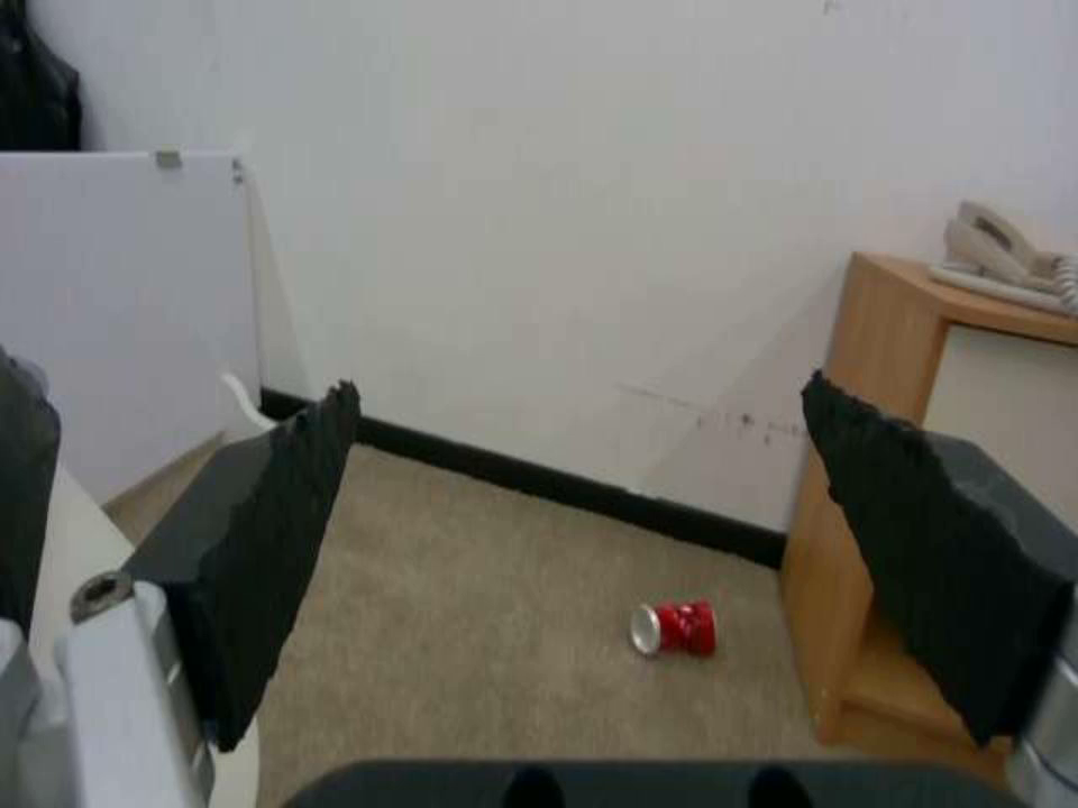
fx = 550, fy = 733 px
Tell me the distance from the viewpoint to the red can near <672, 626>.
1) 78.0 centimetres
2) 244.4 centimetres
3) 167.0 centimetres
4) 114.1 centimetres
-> 1
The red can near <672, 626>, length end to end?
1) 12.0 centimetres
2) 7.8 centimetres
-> 1
